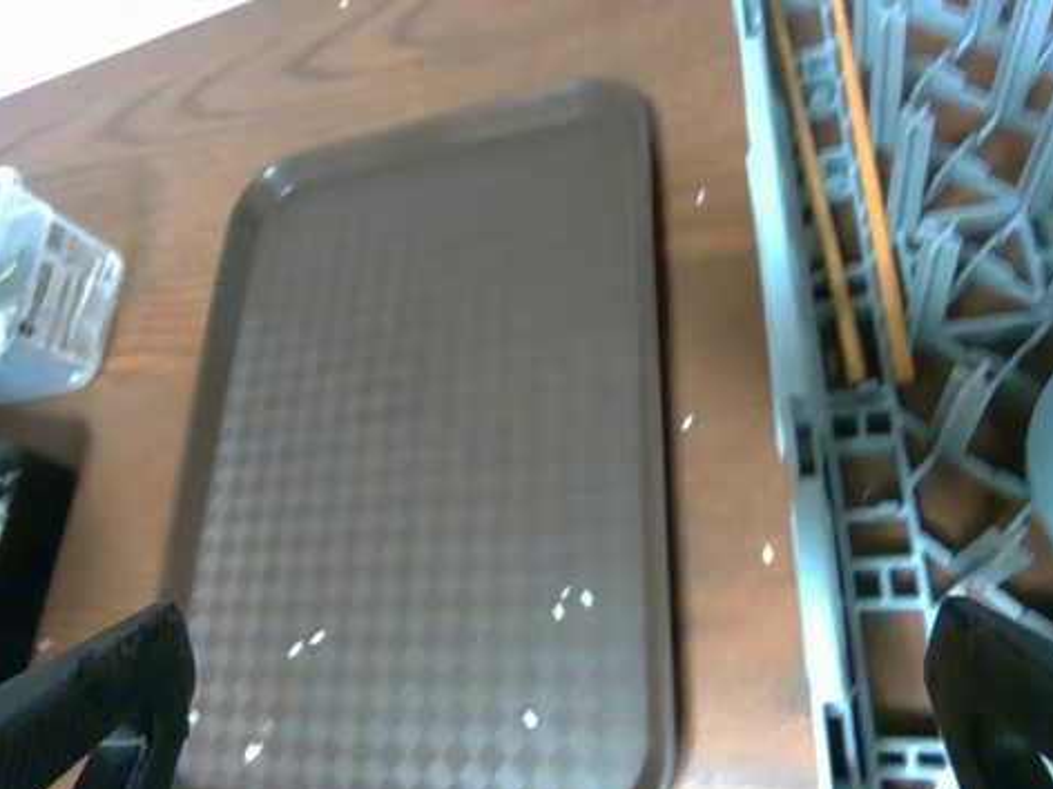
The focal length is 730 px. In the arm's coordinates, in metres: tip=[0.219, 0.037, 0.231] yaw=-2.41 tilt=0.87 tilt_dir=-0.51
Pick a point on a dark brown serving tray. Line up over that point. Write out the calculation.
Dark brown serving tray: pixel (420, 578)
Where the gripper would land: (766, 679)
Offset right in the picture ≈ -0.169 m
Offset up in the picture ≈ 0.048 m
Picture right, in the arm's axes = (cos(yaw), sin(yaw)) = (cos(-2.41), sin(-2.41)) = (-0.744, -0.668)
Picture up, in the arm's axes = (-sin(yaw), cos(yaw)) = (0.668, -0.744)
Move = offset right × picture right + offset up × picture up = -0.169 × (-0.744, -0.668) + 0.048 × (0.668, -0.744) = (0.158, 0.077) m
Target = tip + move = (0.219, 0.037) + (0.158, 0.077) = (0.377, 0.114) m
Length of the move = √(0.158² + 0.077²) = 0.176 m
Already lined up (within 0.02 m)? 0.176 ≥ 0.02, so no
